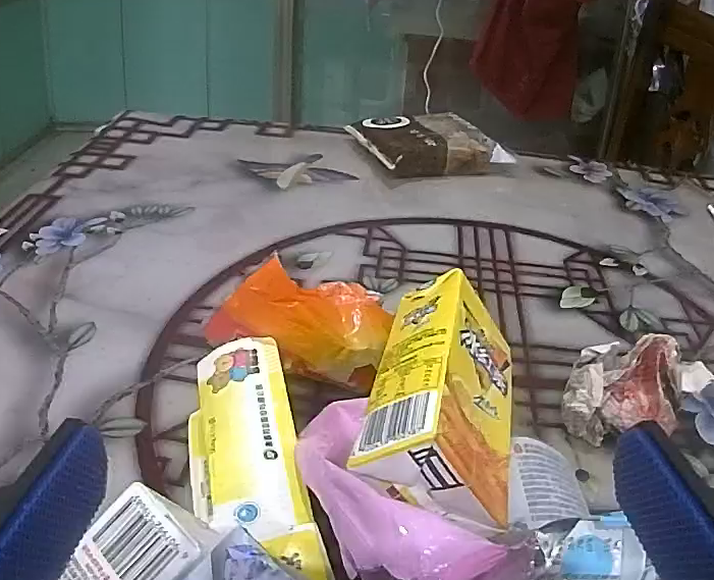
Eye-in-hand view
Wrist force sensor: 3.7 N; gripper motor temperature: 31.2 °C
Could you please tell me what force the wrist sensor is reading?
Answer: The wrist sensor is reading a force of 3.7 N.
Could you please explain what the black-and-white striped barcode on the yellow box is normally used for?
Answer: It is normally scanned to identify the product, for example at a shop checkout.
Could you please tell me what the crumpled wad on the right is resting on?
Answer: The crumpled wad is resting on a table decorated with flowers.
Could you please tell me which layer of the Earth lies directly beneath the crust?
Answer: The mantle
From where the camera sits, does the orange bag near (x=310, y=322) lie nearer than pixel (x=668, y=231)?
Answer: Yep.
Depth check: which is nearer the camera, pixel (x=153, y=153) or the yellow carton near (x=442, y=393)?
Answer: yellow carton near (x=442, y=393)
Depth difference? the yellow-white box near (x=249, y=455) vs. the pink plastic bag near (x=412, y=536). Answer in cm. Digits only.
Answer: 7.7
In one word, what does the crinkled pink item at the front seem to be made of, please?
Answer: Plastic
